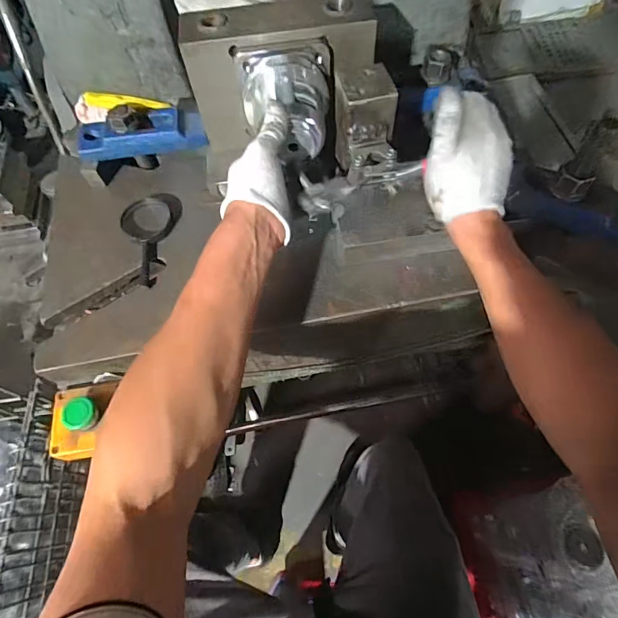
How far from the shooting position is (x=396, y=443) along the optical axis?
2.085 feet

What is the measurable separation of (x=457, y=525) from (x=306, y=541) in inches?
17.83

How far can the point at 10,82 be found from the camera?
135.8cm

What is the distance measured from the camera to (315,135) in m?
0.411

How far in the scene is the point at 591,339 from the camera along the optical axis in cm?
32.4

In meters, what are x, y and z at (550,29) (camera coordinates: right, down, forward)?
(0.987, -1.142, 1.656)

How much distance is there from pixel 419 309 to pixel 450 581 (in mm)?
325

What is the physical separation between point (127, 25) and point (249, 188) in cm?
33.9

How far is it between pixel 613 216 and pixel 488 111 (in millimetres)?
175

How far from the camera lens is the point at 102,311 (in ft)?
1.515

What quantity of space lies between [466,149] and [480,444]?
3.145 feet

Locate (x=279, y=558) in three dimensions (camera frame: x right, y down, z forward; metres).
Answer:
(-0.072, 0.613, 0.996)

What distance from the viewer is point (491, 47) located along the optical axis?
1.630 meters

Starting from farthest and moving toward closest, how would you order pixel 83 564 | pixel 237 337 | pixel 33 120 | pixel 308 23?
pixel 33 120 → pixel 308 23 → pixel 237 337 → pixel 83 564

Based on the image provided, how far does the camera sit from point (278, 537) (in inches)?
40.21

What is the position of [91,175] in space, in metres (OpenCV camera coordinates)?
(-0.279, -0.171, 0.519)

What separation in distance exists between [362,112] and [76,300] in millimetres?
375

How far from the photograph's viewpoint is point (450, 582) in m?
0.480

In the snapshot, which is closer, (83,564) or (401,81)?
(83,564)

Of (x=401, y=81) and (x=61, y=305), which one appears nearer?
(x=61, y=305)

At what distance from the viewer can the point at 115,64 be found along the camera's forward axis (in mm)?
544

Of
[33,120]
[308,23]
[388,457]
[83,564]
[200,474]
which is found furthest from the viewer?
[33,120]
